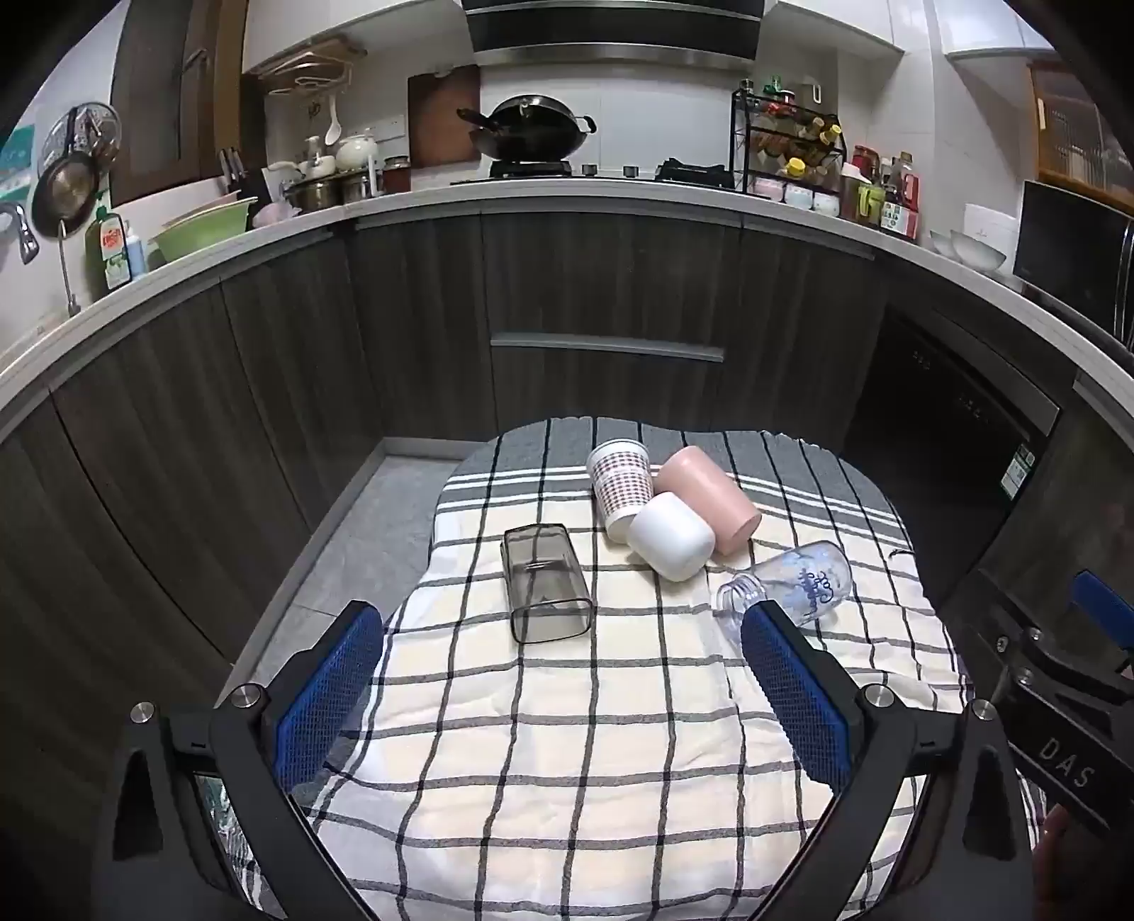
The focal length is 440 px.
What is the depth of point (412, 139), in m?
1.144
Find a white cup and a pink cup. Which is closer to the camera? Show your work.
White cup: pixel (667, 532), depth ~ 38.6 cm
Pink cup: pixel (687, 475), depth ~ 43.5 cm
Compare the depths: 38.6 < 43.5
Answer: white cup
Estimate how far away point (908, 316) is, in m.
0.697
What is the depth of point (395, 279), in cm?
98.3
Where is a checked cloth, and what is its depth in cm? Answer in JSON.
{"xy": [612, 772], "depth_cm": 26.3}
